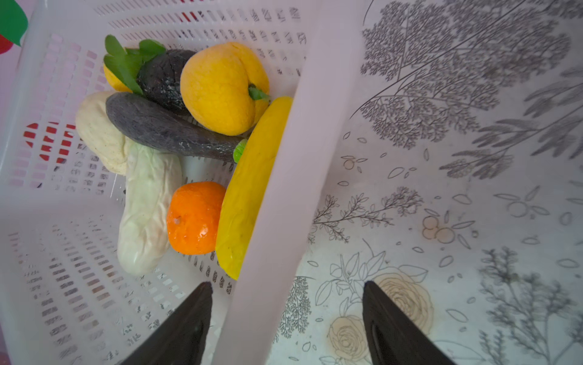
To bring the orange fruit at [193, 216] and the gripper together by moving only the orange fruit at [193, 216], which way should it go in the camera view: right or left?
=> right
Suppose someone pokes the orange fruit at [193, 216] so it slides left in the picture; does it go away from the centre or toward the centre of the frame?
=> away from the centre
